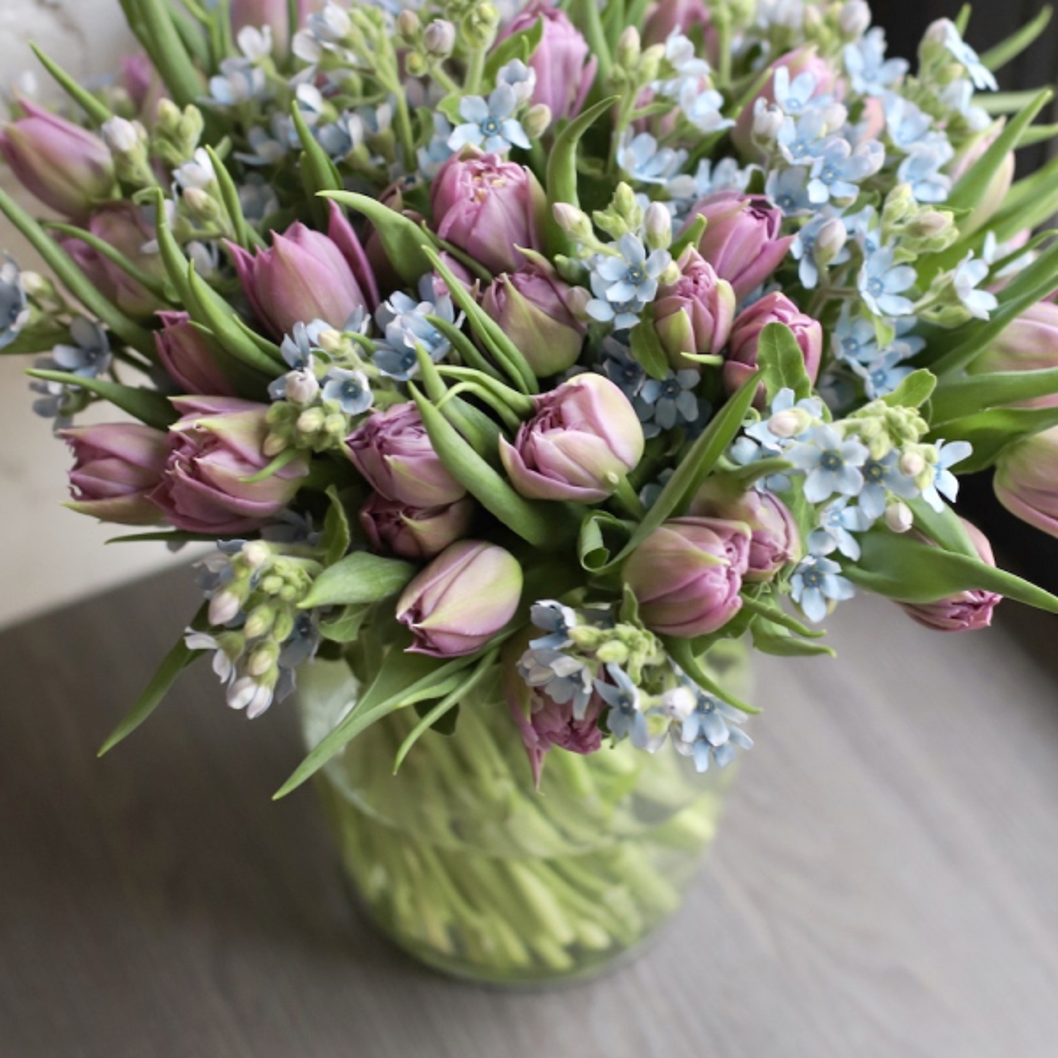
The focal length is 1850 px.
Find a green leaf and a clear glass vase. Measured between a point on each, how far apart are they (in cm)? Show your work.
Green leaf: at (119, 395), depth: about 67.6 cm
Clear glass vase: at (510, 834), depth: about 82.9 cm
Difference in the image plane: about 23.3 cm
Depth difference = 82.9 - 67.6 = 15.3 cm
Total distance = sqrt(difference in the image plane^2 + depth difference^2) = sqrt(23.3^2 + 15.3^2) = 27.9 cm
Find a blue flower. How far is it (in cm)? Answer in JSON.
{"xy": [489, 122], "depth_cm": 64.8}
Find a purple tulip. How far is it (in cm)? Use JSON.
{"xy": [223, 468], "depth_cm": 61.2}
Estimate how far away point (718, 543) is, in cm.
59.8
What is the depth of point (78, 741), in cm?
102.6
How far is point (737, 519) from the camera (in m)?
0.62
